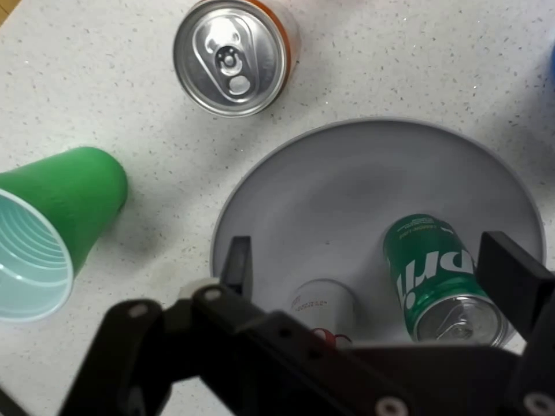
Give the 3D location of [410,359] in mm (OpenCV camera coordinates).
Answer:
(29, 33, 92)

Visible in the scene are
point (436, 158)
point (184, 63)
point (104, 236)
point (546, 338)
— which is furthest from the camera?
point (104, 236)

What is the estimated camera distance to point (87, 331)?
40.8 cm

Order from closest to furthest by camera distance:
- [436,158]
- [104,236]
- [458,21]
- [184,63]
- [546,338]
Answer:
[546,338] → [184,63] → [458,21] → [436,158] → [104,236]

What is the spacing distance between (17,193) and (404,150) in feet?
0.80

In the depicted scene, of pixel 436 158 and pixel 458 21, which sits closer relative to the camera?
pixel 458 21

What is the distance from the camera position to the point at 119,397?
0.268ft

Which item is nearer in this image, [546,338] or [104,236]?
[546,338]

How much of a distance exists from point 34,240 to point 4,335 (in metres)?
0.20

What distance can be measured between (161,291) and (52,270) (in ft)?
0.39

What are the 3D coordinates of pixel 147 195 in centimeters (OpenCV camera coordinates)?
(-10.4, -1.0, 34.2)

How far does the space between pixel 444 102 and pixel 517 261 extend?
18.8 centimetres

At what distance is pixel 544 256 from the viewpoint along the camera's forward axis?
1.078 ft

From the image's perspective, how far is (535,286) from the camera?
0.12 m

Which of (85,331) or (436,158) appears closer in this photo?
(436,158)

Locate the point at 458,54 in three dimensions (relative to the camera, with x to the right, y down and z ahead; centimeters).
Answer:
(12.0, -10.2, 27.9)

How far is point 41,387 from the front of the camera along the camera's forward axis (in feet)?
1.46

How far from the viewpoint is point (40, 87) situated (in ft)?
1.03

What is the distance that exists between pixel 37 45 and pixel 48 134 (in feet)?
0.21

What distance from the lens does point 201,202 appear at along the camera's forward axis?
1.116 ft

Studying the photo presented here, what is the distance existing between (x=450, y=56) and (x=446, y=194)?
98mm

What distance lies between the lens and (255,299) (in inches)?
14.55

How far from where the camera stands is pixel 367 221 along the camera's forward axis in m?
0.33
